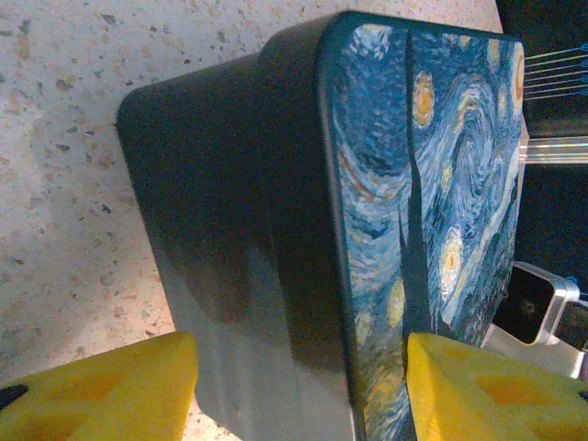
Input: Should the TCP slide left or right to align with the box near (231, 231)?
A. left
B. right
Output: A
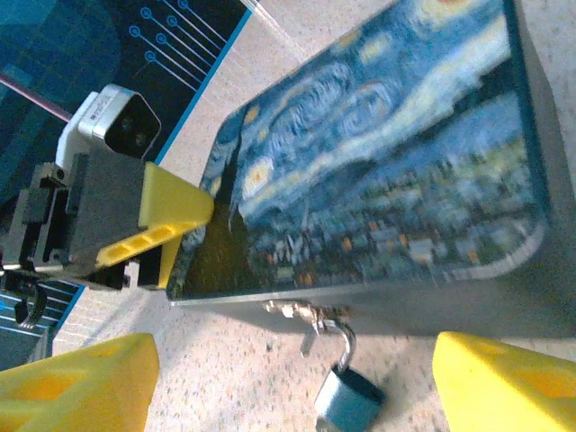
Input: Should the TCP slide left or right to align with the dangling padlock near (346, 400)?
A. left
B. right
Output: B
